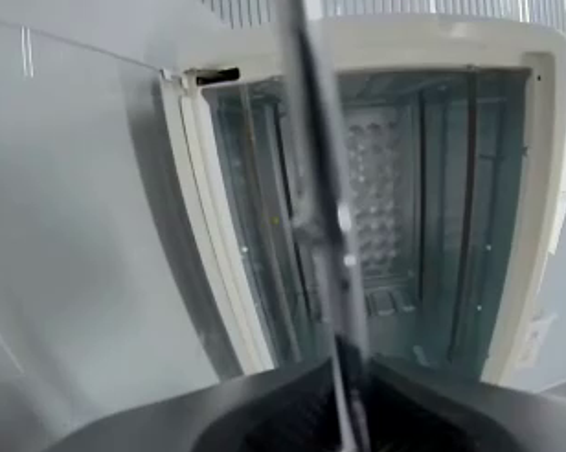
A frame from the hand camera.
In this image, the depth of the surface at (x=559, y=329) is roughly 77.2 cm.
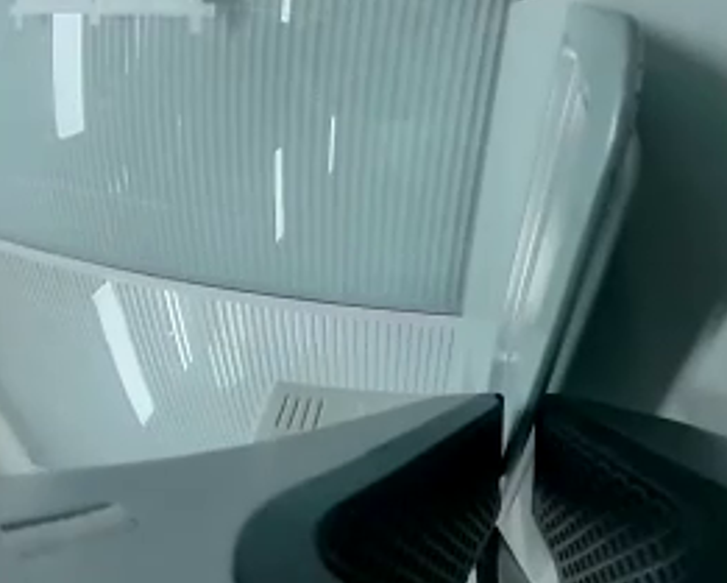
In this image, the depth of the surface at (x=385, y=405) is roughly 55.4 cm.
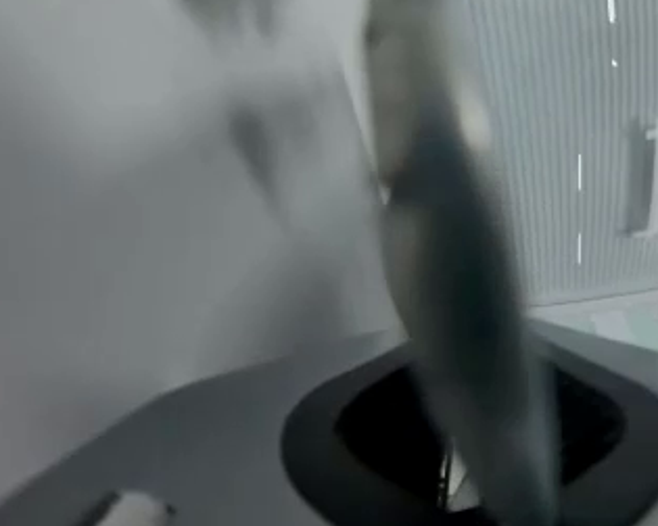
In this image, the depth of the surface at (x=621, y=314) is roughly 124.0 cm.
